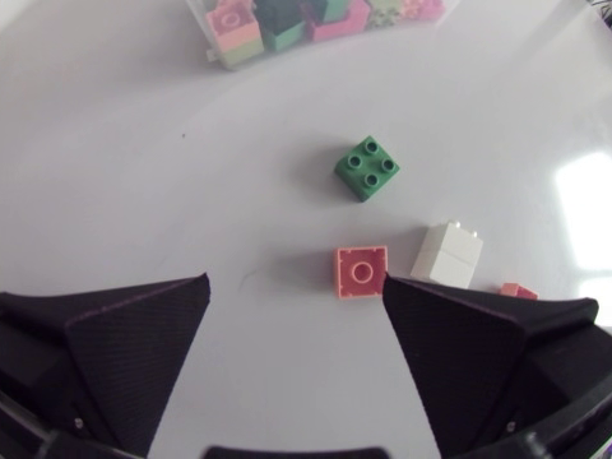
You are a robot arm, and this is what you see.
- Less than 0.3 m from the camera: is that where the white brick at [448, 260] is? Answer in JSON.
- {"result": true}
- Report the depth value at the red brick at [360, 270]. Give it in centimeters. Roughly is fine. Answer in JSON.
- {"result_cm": 18}
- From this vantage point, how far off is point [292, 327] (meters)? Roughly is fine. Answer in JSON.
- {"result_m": 0.19}
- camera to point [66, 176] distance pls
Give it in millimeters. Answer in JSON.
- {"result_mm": 193}
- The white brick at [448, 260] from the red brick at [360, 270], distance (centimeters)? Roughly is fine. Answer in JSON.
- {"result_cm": 6}
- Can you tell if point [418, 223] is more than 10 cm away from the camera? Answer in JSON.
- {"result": true}
